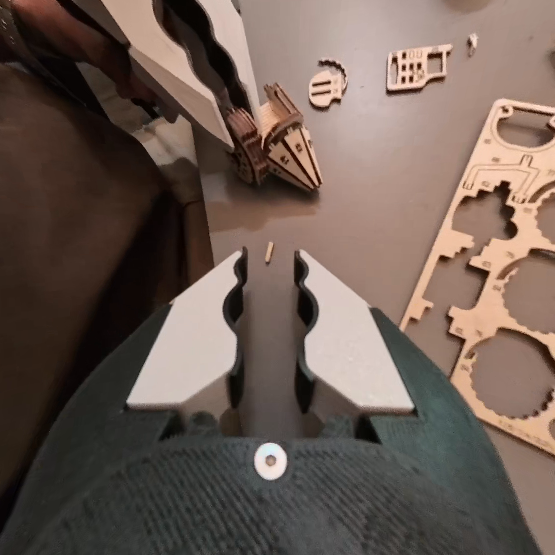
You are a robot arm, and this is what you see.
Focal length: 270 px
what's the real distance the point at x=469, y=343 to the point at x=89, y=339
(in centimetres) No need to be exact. They're about 22 centimetres apart.
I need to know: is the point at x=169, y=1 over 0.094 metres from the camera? yes
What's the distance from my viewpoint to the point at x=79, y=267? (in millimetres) I'd say 174 millimetres.
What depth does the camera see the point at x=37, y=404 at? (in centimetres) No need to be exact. That's 15 centimetres.
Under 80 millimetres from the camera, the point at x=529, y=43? no
